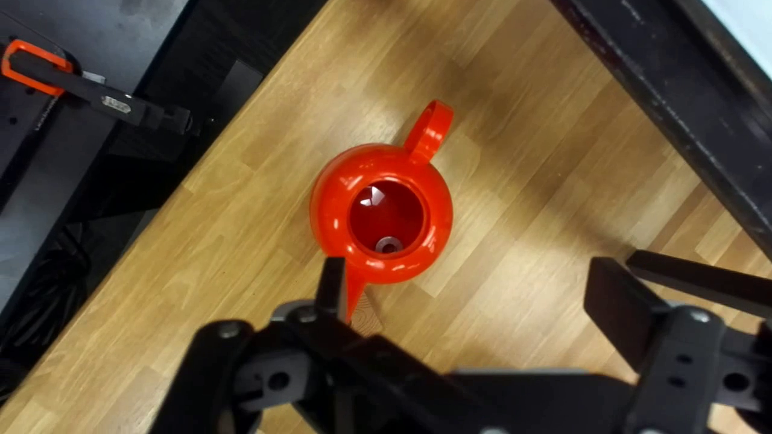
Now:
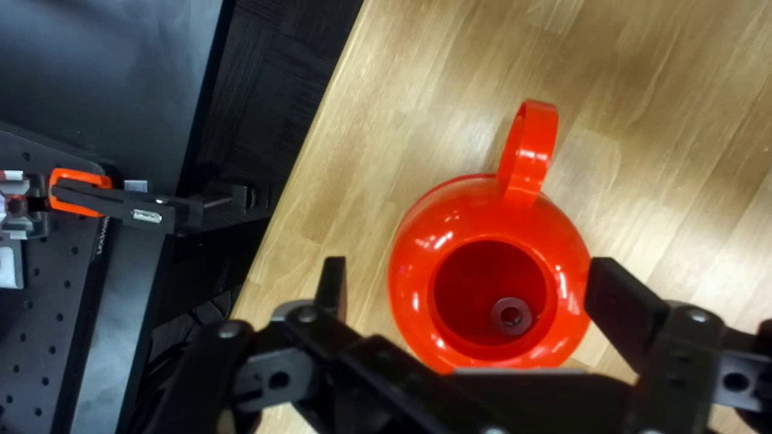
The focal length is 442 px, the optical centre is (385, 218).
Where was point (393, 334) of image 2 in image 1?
[297, 252]
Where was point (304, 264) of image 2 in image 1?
[237, 183]
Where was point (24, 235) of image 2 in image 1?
out of view
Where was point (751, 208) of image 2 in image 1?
[544, 209]
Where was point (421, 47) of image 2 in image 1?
[368, 43]
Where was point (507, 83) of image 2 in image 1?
[420, 88]
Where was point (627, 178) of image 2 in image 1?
[480, 173]
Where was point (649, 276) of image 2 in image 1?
[480, 241]
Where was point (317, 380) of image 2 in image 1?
on the gripper
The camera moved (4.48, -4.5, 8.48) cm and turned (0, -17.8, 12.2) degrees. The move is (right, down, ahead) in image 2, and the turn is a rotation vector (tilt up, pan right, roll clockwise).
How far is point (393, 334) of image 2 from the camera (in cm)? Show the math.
Same point in image 1: (297, 252)
Lens distortion: small
With the camera's turn undone = (297, 252) rotated by (0, 17.8, -12.2) degrees = (444, 255)
Parallax in y = 255 - 334 = -79 px
Pixels from centre = 255 - 218 = 37 px
Depth = (focal length * move down - pixels from centre * move ahead) / parallax = (442 * (-4.5) - 37 * 8.48) / (-79) = (-1989 - 313.76) / (-79) = -2302.76 / (-79) = 29.1 cm
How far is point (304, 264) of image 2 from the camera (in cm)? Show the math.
Same point in image 1: (237, 183)
Lens distortion: small
With the camera's turn undone = (237, 183) rotated by (0, 17.8, -12.2) degrees = (375, 201)
Parallax in x = 375 - 304 = 71 px
Pixels from centre = 375 - 385 = -10 px
Depth = (focal length * move right - pixels from centre * move ahead) / parallax = (442 * 4.48 - (-10) * 8.48) / 71 = (1980.16 - (-84.8)) / 71 = 2064.96 / 71 = 29.1 cm
